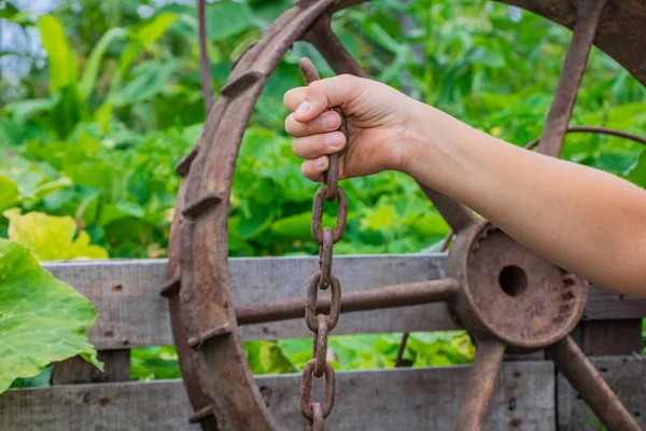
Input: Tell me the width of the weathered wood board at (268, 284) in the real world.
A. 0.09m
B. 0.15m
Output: A.
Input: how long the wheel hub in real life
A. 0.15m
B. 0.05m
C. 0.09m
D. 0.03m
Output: A.
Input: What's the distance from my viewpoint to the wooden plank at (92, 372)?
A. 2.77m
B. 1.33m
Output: B.
